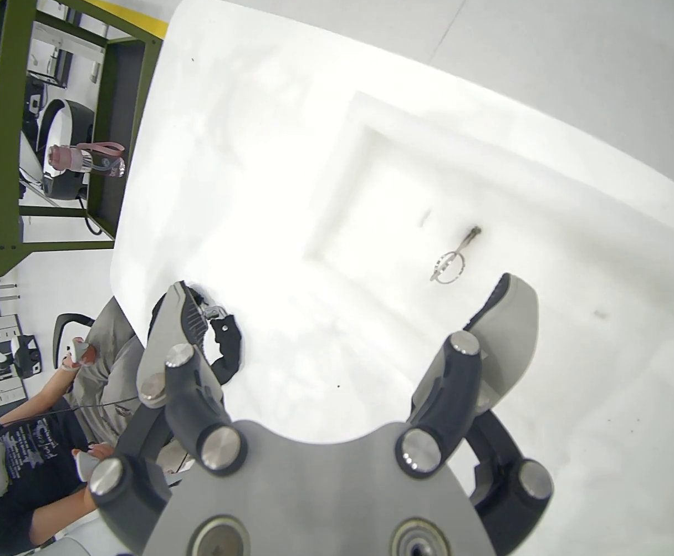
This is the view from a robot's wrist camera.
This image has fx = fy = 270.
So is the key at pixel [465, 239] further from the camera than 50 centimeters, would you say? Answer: no
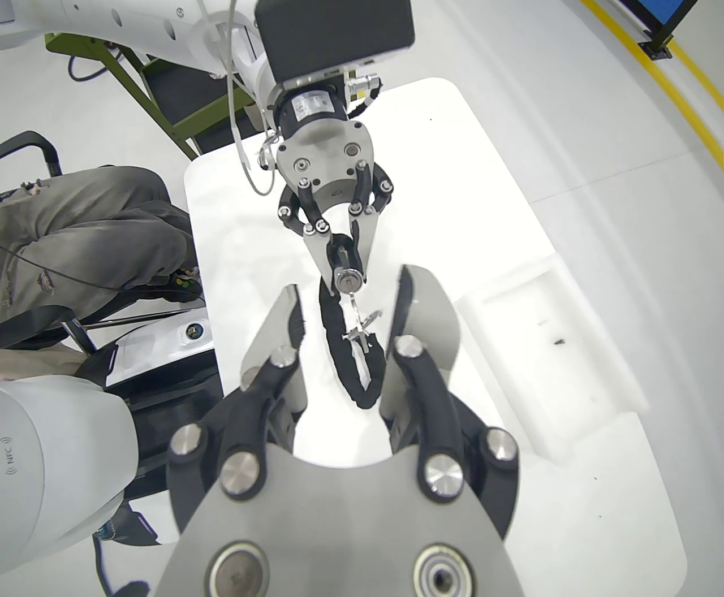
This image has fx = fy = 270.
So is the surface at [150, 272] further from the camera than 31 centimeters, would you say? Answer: yes
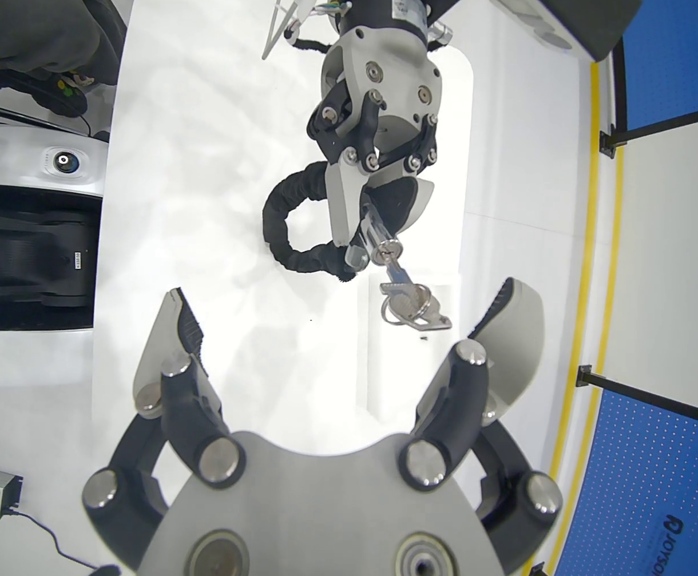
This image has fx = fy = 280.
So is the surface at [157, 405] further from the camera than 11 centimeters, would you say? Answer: no
